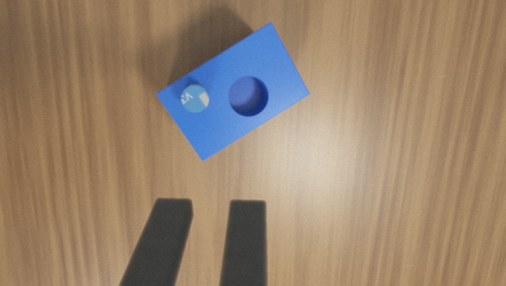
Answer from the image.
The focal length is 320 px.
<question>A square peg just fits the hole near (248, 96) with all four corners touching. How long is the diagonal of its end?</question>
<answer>22 mm.</answer>
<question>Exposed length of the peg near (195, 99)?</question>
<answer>13 mm.</answer>
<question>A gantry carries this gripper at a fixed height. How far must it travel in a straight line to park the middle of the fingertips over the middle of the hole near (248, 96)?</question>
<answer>34 mm.</answer>
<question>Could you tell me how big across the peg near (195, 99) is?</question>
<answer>13 mm.</answer>
